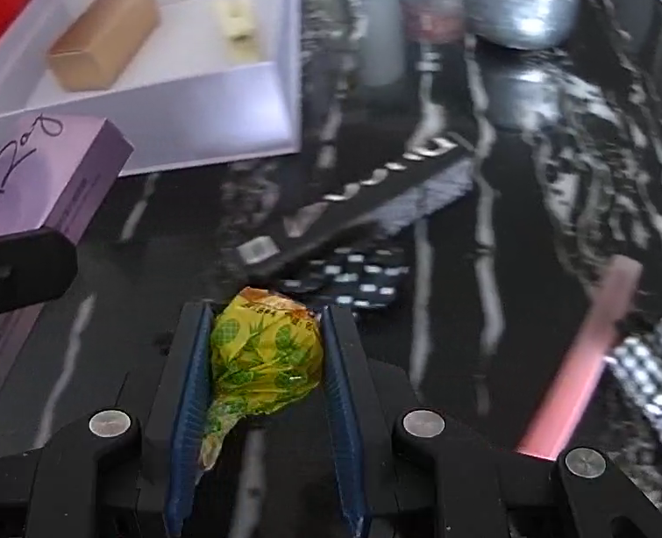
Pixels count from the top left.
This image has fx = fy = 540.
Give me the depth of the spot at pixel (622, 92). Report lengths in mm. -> Close to 283mm.
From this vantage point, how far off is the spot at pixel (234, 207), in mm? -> 271mm.
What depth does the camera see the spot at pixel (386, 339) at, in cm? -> Roughly 21.8cm from the viewpoint.
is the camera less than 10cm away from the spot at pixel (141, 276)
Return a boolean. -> false
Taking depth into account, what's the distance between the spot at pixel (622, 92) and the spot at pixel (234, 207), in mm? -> My estimate is 240mm.
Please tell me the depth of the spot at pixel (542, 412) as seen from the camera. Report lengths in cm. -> About 18.5cm from the camera.
